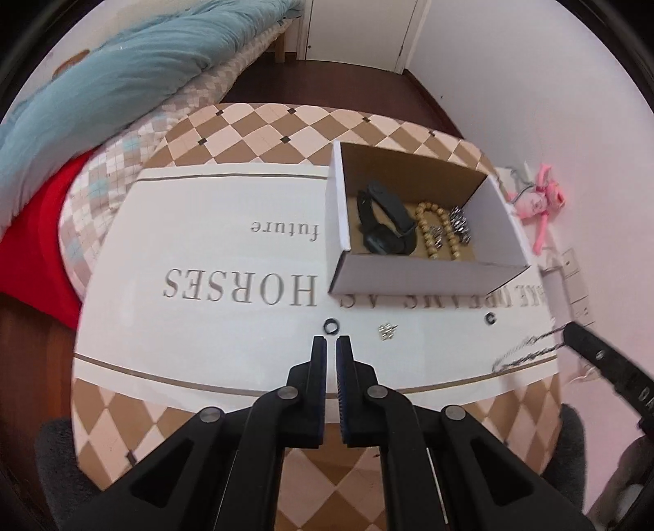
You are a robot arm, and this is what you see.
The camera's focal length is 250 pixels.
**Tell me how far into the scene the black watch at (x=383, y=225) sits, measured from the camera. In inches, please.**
9.6

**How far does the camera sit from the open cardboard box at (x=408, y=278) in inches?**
7.6

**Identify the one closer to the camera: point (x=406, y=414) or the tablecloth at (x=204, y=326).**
point (x=406, y=414)

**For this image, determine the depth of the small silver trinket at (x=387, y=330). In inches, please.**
8.3

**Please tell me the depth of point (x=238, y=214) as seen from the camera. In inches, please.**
9.4

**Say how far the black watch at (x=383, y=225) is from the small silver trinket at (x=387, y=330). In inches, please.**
4.1

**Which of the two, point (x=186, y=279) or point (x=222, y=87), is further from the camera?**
point (x=222, y=87)

